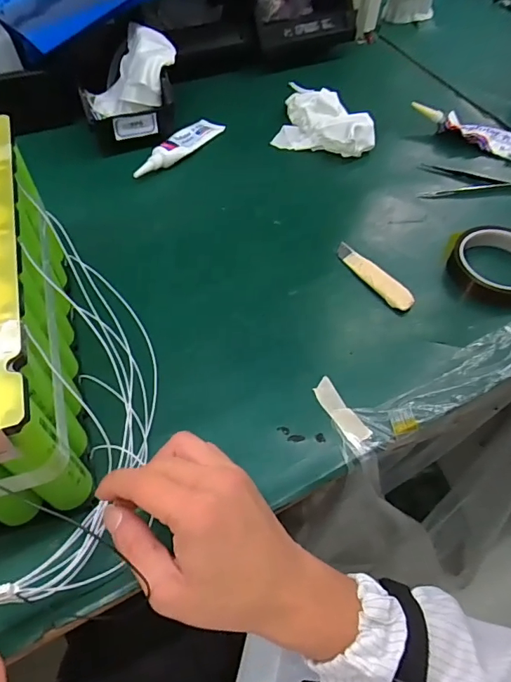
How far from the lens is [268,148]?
57.8 cm

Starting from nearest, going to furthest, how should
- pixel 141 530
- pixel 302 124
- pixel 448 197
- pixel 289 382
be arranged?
pixel 141 530 → pixel 289 382 → pixel 448 197 → pixel 302 124

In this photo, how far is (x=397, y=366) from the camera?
1.315 ft

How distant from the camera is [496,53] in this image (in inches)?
25.40

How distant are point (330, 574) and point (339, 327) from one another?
210 millimetres

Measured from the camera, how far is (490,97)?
639 millimetres

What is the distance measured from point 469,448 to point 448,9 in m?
0.69

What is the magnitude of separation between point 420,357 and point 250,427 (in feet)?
0.53

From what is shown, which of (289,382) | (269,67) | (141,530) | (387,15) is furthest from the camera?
(387,15)

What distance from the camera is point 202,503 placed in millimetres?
241

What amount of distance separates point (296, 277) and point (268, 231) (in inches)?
2.76

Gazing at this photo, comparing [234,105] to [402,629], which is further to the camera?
[234,105]

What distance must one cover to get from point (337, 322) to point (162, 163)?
11.25 inches

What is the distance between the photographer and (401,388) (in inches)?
15.37

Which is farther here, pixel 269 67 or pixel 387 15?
pixel 387 15

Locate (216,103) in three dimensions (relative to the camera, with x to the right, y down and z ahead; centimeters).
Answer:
(-5.2, -31.4, 61.7)

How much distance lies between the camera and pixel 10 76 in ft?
1.76

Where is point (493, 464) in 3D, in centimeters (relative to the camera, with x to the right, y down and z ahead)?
(29.8, 15.4, 58.2)

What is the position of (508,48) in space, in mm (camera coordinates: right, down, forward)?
(350, -404, 642)

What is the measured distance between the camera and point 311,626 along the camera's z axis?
0.849 feet

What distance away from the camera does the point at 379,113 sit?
61.3 centimetres

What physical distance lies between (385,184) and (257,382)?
0.30 metres

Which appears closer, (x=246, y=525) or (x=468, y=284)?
(x=246, y=525)
